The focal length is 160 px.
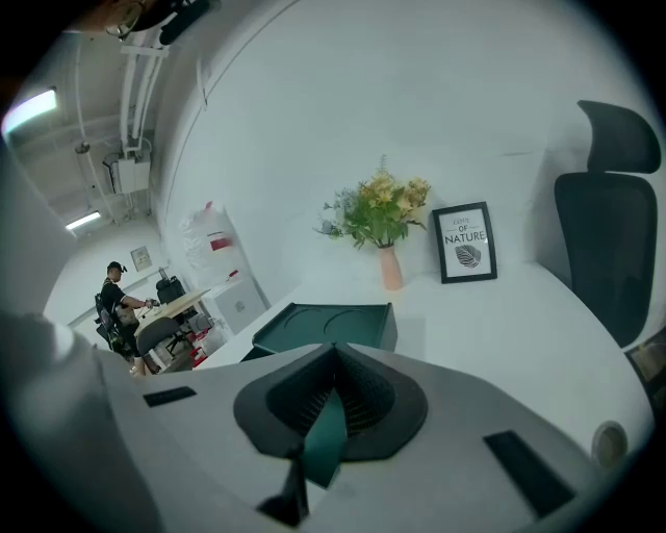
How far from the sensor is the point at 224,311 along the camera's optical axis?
29.42 inches

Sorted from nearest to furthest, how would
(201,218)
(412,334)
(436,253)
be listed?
(412,334)
(436,253)
(201,218)

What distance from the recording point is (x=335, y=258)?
599mm

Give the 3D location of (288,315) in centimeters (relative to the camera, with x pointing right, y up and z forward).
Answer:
(-10.3, -11.7, 33.7)

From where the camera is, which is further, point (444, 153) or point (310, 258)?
point (310, 258)

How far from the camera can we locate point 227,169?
2.308ft

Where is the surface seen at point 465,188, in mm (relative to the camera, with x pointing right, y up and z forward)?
(347, 198, 324)

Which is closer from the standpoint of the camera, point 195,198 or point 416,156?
point 416,156

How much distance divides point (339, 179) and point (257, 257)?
0.630 meters

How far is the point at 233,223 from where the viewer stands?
0.845 meters

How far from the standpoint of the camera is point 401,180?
1.302 feet

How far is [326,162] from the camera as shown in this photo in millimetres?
472

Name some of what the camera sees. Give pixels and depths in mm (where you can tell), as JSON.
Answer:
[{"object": "office chair", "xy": [608, 238]}, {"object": "box", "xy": [328, 325], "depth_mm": 268}]

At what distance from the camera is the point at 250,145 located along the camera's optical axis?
0.577 metres

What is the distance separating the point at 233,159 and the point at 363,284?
0.890 meters

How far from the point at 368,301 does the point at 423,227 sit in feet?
0.794

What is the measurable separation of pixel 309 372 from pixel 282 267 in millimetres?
738

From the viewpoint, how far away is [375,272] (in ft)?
1.777
